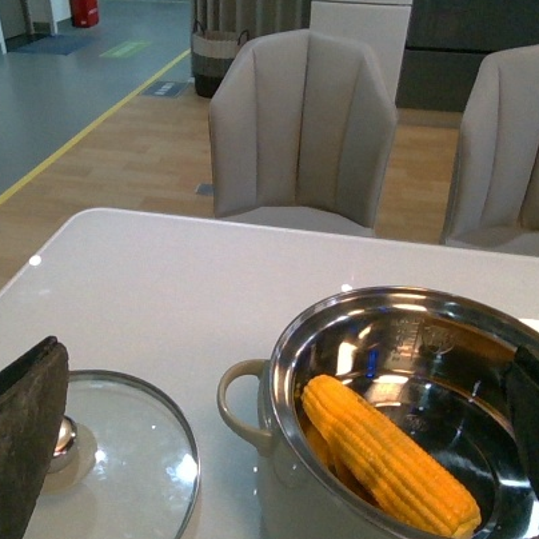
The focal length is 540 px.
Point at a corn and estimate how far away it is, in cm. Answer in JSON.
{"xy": [406, 482], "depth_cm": 34.5}
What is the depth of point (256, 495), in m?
0.45
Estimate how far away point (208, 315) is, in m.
0.67
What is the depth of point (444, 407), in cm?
45.4
